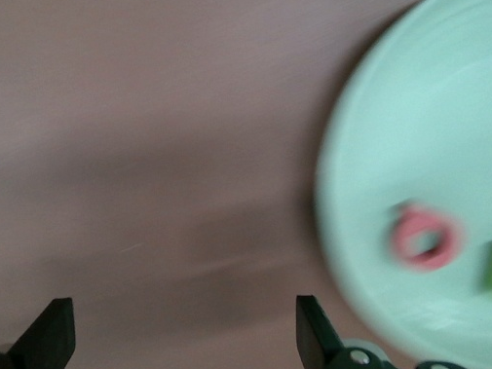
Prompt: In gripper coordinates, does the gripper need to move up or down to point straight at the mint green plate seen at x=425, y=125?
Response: up

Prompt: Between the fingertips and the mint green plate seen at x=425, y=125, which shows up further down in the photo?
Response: the fingertips

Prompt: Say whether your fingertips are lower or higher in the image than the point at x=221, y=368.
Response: higher

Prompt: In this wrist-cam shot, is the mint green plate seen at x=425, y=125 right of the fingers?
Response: yes

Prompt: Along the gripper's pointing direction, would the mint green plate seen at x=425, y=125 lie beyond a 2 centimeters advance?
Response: yes

